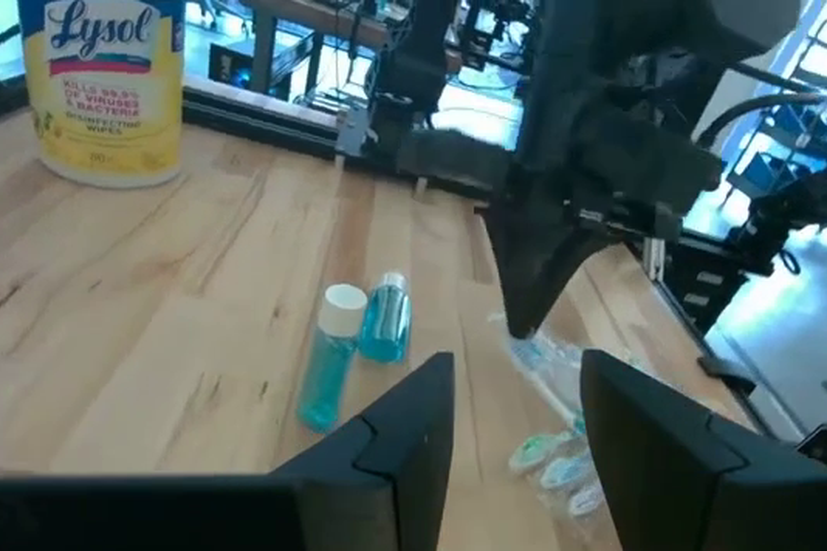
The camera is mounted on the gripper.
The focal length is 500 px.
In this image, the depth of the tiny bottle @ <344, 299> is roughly 264 millimetres.
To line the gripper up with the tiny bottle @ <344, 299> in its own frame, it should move 80 millimetres to the left and 43 millimetres down.
